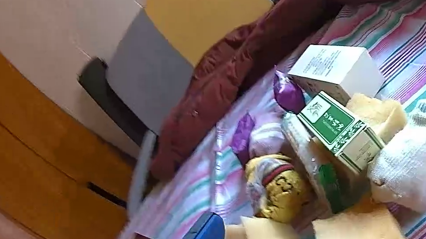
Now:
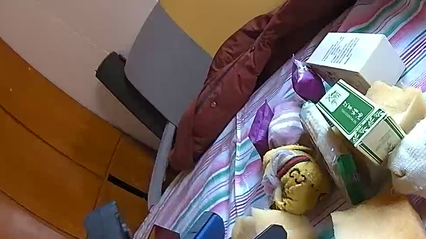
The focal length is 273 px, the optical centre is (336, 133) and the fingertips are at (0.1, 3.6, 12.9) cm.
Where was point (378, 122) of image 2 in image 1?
[358, 133]
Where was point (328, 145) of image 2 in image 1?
[309, 155]
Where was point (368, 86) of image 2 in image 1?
[348, 98]
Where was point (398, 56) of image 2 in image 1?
[378, 69]
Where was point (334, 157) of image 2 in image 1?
[315, 167]
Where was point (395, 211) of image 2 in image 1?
[375, 218]
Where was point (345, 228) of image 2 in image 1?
[327, 235]
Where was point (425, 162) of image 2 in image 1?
[404, 171]
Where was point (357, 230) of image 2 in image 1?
[339, 237]
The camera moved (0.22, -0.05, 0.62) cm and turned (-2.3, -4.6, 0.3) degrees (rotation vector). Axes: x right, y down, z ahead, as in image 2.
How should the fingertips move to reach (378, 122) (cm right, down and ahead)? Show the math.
Match in image 1: (358, 133)
Lens distortion: small
With the camera's turn undone = (358, 133) rotated by (2.3, 4.6, -0.3) degrees = (380, 122)
Shift in x = 380 − 378 = 2 px, too small to triangulate
Depth by eye ≈ 17.2 cm
Right of the camera = (x − centre x) × depth / focal length = (378 − 336) × 17.2 / 273 = 2.6 cm
Down from the camera = (y − centre y) × depth / focal length = (122 − 133) × 17.2 / 273 = -0.7 cm
From the fingertips = (right, down, depth) − fingertips = (2.6, -0.7, 17.2) − (0.1, 3.6, 12.9) = (2.5, -4.3, 4.3) cm
Between the fingers? no
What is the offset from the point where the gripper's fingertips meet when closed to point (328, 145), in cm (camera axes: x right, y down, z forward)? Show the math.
Match in image 1: (309, 155)
Lens distortion: small
With the camera's turn undone = (309, 155) rotated by (2.3, 4.6, -0.3) degrees = (331, 144)
Shift in x = 331 − 328 = 3 px, too small to triangulate
Depth by eye ≈ 21.8 cm
Right of the camera = (x − centre x) × depth / focal length = (328 − 336) × 21.8 / 273 = -0.6 cm
Down from the camera = (y − centre y) × depth / focal length = (145 − 133) × 21.8 / 273 = 1.0 cm
From the fingertips = (right, down, depth) − fingertips = (-0.6, 1.0, 21.8) − (0.1, 3.6, 12.9) = (-0.7, -2.6, 8.9) cm
Between the fingers? no
